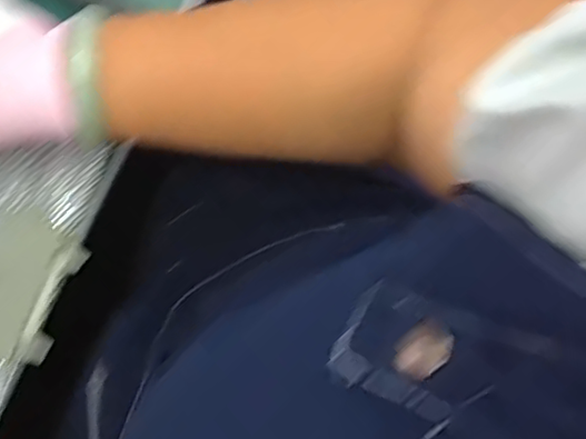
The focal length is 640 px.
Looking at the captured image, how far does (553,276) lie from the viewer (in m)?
0.20

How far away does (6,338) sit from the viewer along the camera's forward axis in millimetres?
355

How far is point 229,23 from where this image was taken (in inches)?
11.66

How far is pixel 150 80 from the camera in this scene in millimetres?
300

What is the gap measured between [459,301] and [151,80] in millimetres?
174

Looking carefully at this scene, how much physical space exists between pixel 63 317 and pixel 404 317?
1.077 feet

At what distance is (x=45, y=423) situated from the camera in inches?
18.40

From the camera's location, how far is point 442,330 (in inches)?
8.18

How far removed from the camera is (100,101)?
30.2 centimetres

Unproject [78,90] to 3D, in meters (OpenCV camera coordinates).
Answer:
(-0.106, -0.063, 0.299)

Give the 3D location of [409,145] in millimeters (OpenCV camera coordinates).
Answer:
(50, -35, 298)

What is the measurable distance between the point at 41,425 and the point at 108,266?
0.399ft

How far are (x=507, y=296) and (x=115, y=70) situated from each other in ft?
0.66

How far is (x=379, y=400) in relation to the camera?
0.21 metres

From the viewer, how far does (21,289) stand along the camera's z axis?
1.180ft

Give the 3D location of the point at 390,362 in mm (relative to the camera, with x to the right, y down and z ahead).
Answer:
(28, 42, 212)
